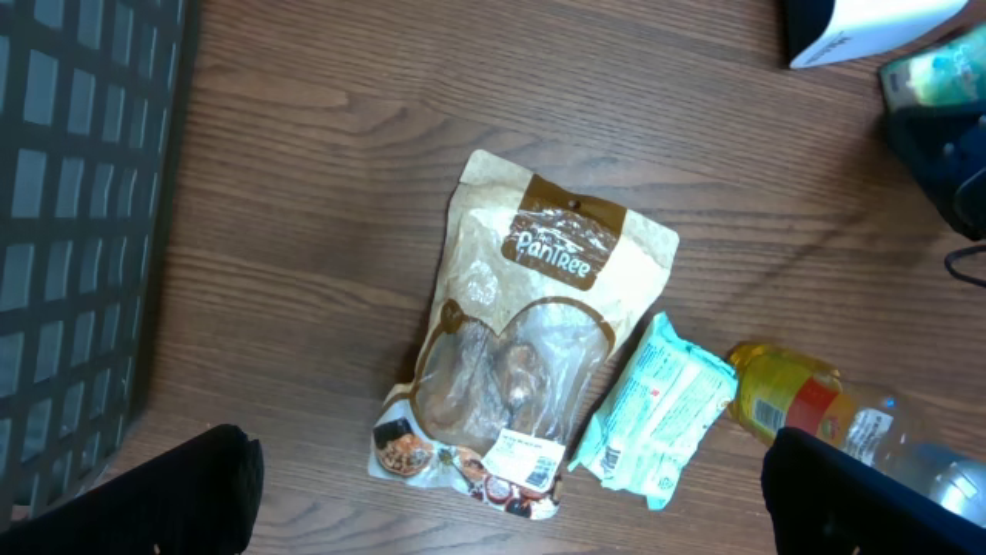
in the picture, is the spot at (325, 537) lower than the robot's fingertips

Yep.

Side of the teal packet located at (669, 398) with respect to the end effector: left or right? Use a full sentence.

Aligning the TCP with the teal packet located at (669, 398) requires a shift to the right.

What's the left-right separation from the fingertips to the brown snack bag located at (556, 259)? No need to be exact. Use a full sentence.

Measured sideways from the fingers, the position of the brown snack bag located at (556, 259) is 4 centimeters to the right.

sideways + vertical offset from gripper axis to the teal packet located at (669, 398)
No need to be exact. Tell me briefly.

It's 12 centimeters to the right and 15 centimeters down.

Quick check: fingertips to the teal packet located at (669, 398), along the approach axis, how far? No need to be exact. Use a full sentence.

Only counting the approach direction, the teal packet located at (669, 398) is forward of the fingertip plane by 20 centimeters.

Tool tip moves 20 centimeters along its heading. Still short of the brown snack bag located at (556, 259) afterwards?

yep

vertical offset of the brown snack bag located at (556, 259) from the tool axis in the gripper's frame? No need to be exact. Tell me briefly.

Shift 6 centimeters down.

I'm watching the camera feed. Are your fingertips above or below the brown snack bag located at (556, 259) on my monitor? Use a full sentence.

The fingertips appear below the brown snack bag located at (556, 259) in the camera image.

